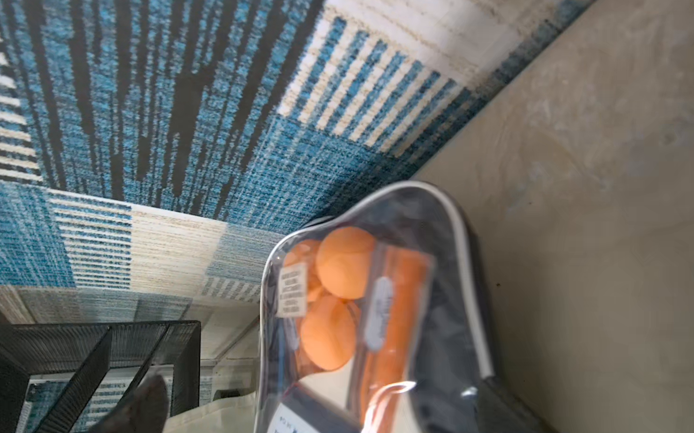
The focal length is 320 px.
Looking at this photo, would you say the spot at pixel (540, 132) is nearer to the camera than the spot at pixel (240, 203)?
yes
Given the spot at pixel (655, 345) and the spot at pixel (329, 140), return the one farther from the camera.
the spot at pixel (329, 140)
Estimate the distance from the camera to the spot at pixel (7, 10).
approx. 0.138 meters
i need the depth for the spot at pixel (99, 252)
approx. 0.325 meters
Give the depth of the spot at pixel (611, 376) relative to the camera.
approx. 0.125 meters
